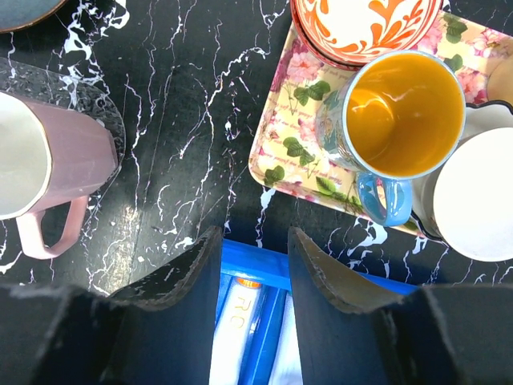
the floral tray near [287, 162] distance (gripper tips): 19.1 cm
forward reach from the gripper tips to the orange-patterned bowl near [349, 31]: 21.8 cm
the cup near [58, 154] left-right offset from the fingertips: left: 13.0 cm
the orange-patterned bowl near [349, 31] sideways distance from gripper: right: 8.6 cm
forward distance from the jaw tips along the gripper's axis to the cup near [58, 154]: 7.1 cm
